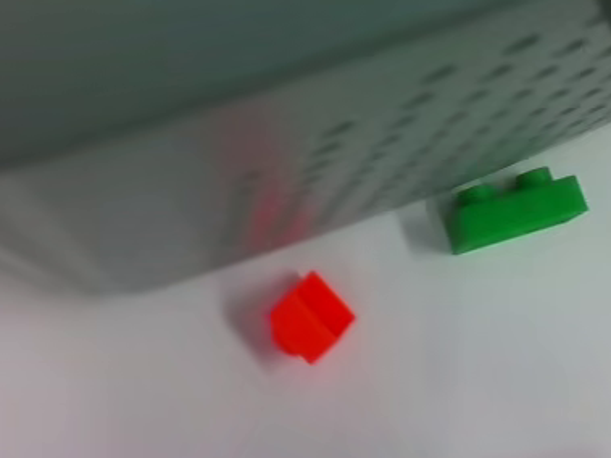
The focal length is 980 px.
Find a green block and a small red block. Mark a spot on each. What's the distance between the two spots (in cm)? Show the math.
Green block: pixel (487, 218), depth ≈ 23.6 cm
Small red block: pixel (311, 316), depth ≈ 22.3 cm
Gap in the image plane ≈ 4.6 cm
Depth gap = 23.6 - 22.3 = 1.3 cm
Straight-line distance = √(gap in the image plane² + depth gap²) = √(4.6² + 1.3²) = 4.8 cm
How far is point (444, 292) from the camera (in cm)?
24.2
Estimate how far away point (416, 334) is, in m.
0.238
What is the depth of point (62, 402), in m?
0.221
